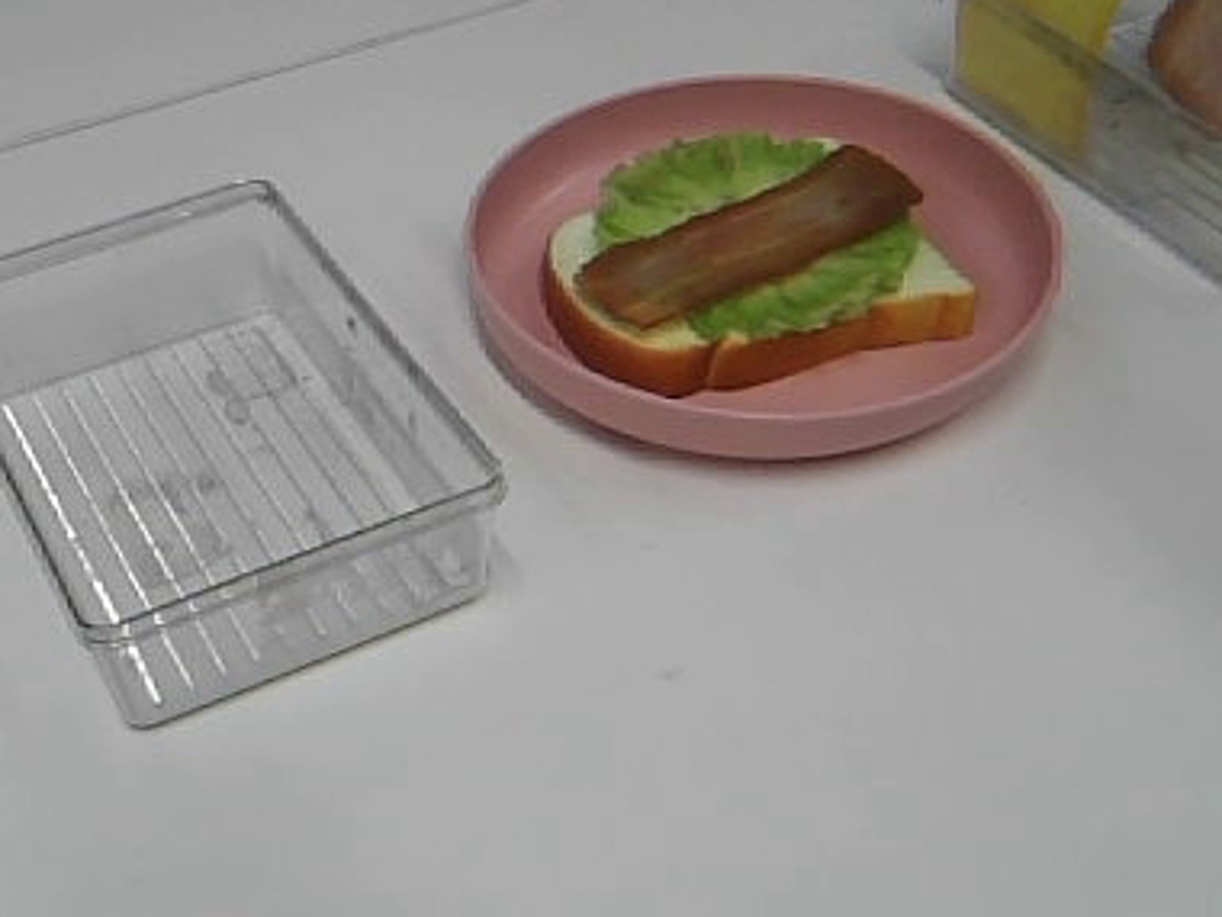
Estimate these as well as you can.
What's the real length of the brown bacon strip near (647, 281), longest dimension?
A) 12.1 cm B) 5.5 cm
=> A
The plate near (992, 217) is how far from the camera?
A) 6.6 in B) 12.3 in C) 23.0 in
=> C
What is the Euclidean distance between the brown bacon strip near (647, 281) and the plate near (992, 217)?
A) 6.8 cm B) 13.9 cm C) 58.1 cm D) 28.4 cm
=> B
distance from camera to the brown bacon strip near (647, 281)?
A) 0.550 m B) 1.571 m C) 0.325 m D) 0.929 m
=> A
